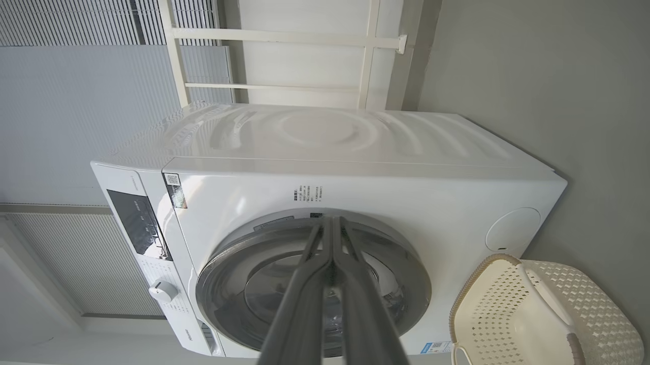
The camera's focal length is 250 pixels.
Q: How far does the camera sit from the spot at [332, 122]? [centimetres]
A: 58.7 cm
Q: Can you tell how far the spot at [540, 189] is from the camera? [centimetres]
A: 40.5 cm
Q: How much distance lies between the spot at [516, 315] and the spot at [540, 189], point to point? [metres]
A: 0.303 m
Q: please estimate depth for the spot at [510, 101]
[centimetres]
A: 55.2 cm
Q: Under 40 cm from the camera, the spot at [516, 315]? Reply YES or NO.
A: NO
